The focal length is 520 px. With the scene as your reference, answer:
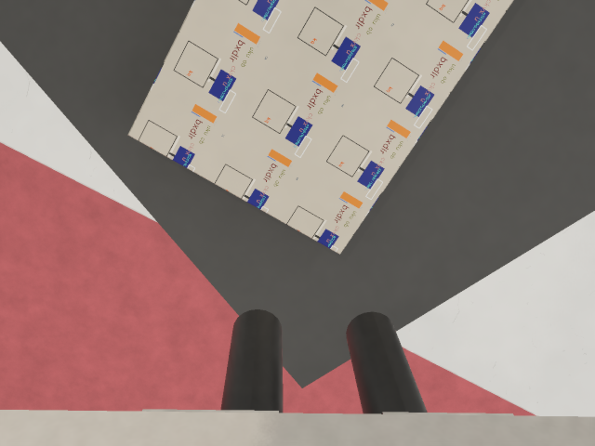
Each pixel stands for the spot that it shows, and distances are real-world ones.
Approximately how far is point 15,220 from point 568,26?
1405mm

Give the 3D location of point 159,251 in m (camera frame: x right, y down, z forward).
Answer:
(-0.380, 0.078, 1.436)

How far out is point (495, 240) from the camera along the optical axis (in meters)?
0.445

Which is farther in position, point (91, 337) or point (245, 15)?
point (91, 337)

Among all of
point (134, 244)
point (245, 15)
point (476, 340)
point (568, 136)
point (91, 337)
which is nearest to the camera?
point (245, 15)

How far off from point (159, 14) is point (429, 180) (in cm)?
24.4

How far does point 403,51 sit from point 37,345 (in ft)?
5.023

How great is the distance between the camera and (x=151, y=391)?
1.592 meters

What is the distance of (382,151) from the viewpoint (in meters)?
0.362

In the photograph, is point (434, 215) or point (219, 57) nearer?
point (219, 57)

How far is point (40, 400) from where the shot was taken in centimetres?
160.1

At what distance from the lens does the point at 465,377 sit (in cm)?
49.3

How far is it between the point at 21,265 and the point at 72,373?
0.366m

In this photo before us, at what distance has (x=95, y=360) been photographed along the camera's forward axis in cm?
155.3

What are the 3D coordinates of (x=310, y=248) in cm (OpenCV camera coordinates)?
(1.2, 2.2, 44.7)

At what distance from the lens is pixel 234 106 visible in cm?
35.2

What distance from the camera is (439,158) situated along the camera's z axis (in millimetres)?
421

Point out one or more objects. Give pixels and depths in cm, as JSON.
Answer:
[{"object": "box", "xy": [309, 98], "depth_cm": 35.0}]
